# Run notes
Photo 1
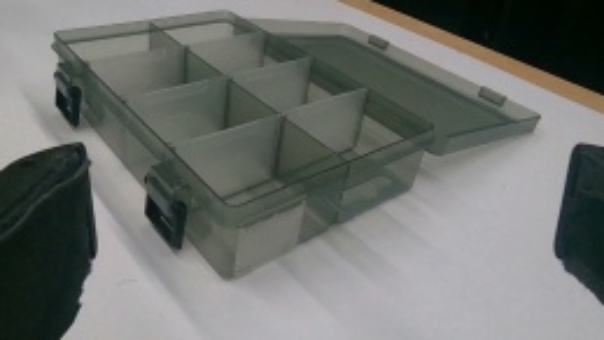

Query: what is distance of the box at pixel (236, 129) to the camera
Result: 23.5 cm
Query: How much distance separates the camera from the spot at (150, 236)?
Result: 22.8 cm
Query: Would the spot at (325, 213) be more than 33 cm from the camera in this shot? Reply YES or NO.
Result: NO
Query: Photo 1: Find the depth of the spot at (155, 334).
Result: 18.8 cm
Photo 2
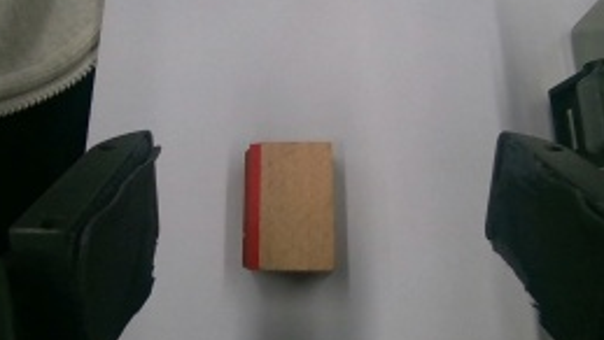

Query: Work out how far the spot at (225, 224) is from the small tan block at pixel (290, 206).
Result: 2.6 cm
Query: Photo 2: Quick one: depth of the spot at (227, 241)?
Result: 15.3 cm
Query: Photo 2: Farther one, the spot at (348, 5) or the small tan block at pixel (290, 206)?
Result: the spot at (348, 5)
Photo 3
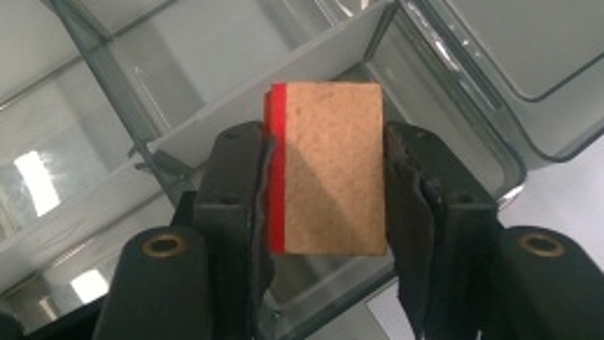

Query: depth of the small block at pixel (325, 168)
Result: 8.8 cm
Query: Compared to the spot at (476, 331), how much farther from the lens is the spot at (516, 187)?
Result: 2.8 cm
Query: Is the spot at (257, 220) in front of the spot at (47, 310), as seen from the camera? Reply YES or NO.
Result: YES
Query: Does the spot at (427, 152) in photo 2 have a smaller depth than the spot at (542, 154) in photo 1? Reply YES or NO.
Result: YES
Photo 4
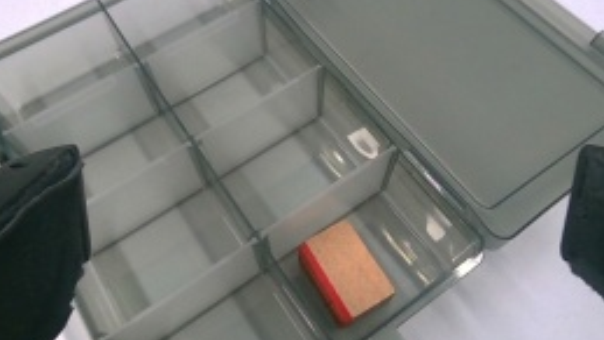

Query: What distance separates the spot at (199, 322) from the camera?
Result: 20.8 cm
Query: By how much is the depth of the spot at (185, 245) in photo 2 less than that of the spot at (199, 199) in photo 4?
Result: 7.8 cm
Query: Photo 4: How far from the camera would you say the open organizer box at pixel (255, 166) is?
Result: 23.8 cm
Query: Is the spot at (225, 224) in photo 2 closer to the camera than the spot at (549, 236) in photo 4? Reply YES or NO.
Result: YES
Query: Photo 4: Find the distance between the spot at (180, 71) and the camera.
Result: 23.4 cm
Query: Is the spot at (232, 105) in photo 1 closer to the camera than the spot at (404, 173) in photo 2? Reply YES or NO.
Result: NO
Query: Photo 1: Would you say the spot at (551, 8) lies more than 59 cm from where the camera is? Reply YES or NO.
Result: YES
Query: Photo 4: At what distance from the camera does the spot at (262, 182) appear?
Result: 23.4 cm
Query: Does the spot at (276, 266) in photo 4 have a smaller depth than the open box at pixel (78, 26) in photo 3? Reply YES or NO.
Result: NO
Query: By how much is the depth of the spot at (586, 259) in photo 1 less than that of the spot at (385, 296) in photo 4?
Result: 11.1 cm
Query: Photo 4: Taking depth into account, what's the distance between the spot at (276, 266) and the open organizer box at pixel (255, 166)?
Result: 5.3 cm
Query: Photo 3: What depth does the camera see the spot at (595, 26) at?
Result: 14.5 cm
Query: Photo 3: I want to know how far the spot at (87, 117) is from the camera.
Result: 14.5 cm
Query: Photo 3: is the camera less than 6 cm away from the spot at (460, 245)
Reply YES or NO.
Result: NO
